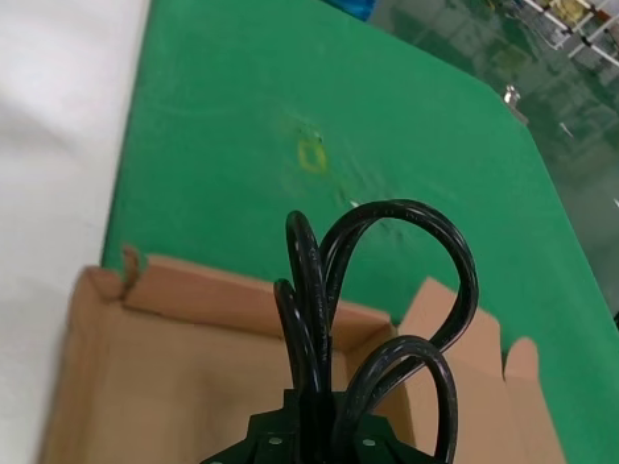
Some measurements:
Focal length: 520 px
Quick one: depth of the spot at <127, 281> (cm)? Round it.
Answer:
30 centimetres
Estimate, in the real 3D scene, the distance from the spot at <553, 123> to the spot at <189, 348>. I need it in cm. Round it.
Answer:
347 centimetres
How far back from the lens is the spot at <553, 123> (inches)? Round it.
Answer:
130 inches
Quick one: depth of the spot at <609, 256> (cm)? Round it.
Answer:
270 centimetres
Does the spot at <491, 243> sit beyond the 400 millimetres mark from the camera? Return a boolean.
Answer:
true
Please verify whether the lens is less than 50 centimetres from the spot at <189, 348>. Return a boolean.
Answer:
true
